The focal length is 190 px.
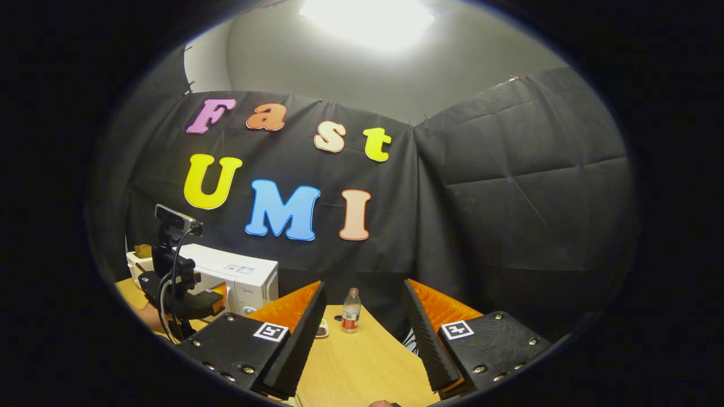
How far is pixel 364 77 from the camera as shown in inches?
49.75

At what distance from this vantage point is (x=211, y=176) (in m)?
0.694

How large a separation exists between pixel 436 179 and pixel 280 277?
0.971 m

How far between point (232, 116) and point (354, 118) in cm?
79.1

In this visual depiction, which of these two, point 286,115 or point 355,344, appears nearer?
point 355,344

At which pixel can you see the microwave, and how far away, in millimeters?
(237, 274), 395 millimeters

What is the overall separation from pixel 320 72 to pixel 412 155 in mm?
1249

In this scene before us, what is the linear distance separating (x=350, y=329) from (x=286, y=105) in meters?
1.355

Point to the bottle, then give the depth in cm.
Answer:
(351, 311), 52.7 cm

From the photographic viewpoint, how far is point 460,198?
2.285 feet

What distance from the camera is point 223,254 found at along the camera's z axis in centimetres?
52.7

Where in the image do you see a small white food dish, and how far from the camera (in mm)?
(323, 329), 522 mm

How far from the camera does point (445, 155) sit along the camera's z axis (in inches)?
30.99

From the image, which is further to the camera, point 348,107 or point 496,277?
point 348,107

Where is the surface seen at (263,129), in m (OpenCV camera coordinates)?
(-0.560, -0.503, 0.829)

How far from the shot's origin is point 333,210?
926 mm

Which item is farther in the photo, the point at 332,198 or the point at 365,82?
the point at 365,82

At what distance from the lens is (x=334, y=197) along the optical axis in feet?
3.059

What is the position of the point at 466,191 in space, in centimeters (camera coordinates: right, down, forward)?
(43.6, -7.8, 67.2)

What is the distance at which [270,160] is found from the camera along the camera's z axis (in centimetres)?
83.1
